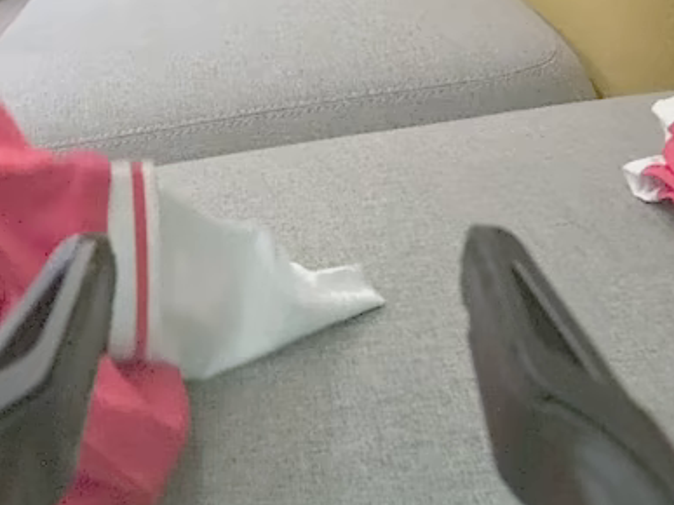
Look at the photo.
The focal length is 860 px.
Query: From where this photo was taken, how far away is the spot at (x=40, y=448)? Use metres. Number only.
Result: 0.084
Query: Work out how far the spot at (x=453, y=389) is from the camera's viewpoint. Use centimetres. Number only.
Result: 28.4
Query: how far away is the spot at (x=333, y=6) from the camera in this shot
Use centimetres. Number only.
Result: 76.7
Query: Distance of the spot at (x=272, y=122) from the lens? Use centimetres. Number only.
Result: 65.2
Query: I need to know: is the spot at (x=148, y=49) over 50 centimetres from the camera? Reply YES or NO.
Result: YES.
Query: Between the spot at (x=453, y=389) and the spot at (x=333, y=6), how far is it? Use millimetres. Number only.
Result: 553
